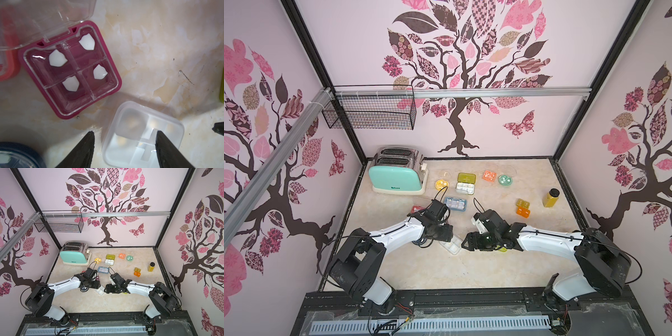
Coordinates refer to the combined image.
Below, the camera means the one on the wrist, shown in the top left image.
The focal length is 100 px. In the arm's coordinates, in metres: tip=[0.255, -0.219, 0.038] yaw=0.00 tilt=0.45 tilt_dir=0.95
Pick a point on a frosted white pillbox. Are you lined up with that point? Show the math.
Frosted white pillbox: at (142, 134)
Spot straight below the gripper: (121, 133)
Error right in the image ≈ 0.024 m
Error up in the image ≈ -0.005 m
Image right, in the arm's axes = (cos(yaw), sin(yaw)) = (cos(0.00), sin(0.00)) = (1.000, 0.000)
Image up, in the arm's axes = (-sin(yaw), cos(yaw)) = (0.000, 1.000)
Move = error right · image right + error up · image up = 0.024 · (1.000, 0.000) + (-0.005) · (0.000, 1.000) = (0.024, -0.005) m
Target = tip + move = (0.255, -0.219) + (0.024, -0.005) = (0.279, -0.224) m
Distance to move = √(0.024² + (-0.005)²) = 0.025 m
Lined up (within 0.02 m)? 0.025 ≥ 0.02, so no
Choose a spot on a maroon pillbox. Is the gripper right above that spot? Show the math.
Maroon pillbox: at (71, 70)
Spot straight below the gripper: (121, 133)
Error right in the image ≈ -0.046 m
Error up in the image ≈ 0.063 m
Image right, in the arm's axes = (cos(yaw), sin(yaw)) = (cos(0.00), sin(0.00)) = (1.000, 0.000)
Image up, in the arm's axes = (-sin(yaw), cos(yaw)) = (0.000, 1.000)
Move = error right · image right + error up · image up = -0.046 · (1.000, 0.000) + 0.063 · (0.000, 1.000) = (-0.046, 0.063) m
Target = tip + move = (0.255, -0.219) + (-0.046, 0.063) = (0.209, -0.156) m
Distance to move = √((-0.046)² + 0.063²) = 0.078 m
Lined up (within 0.02 m)? 0.078 ≥ 0.02, so no
